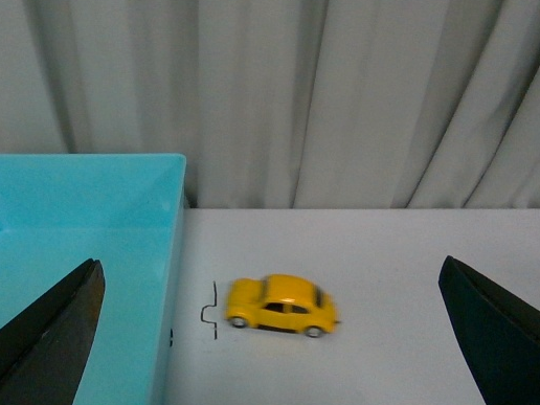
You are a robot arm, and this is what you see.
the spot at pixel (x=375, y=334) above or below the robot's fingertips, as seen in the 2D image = below
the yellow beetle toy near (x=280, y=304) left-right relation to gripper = right
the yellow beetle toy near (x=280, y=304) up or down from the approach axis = down
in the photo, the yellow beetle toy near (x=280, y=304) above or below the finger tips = below
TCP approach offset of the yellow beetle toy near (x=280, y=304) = 19.7cm
